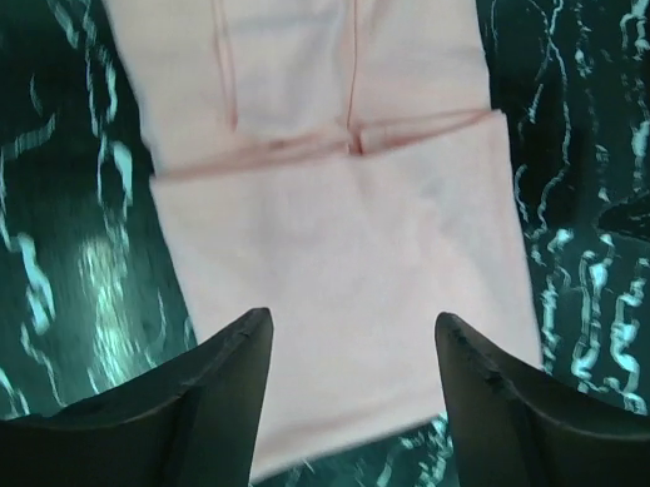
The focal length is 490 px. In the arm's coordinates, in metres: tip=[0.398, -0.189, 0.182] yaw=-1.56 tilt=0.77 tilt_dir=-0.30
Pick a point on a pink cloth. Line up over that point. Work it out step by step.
Pink cloth: pixel (326, 138)
Where the gripper would land: (282, 258)
Error right in the picture: about 0.025 m
Error up in the picture: about 0.072 m
Picture right, in the arm's axes = (cos(yaw), sin(yaw)) = (cos(-1.56), sin(-1.56)) = (0.011, -1.000)
Picture up, in the arm's axes = (-sin(yaw), cos(yaw)) = (1.000, 0.011)
Move = error right * picture right + error up * picture up = 0.025 * (0.011, -1.000) + 0.072 * (1.000, 0.011) = (0.072, -0.024) m
New position = tip + move = (0.398, -0.189) + (0.072, -0.024) = (0.470, -0.213) m
Distance to move = sqrt(0.072^2 + (-0.024)^2) = 0.076 m
Lined up to begin with (within 0.02 m)? 0.076 >= 0.02, so no
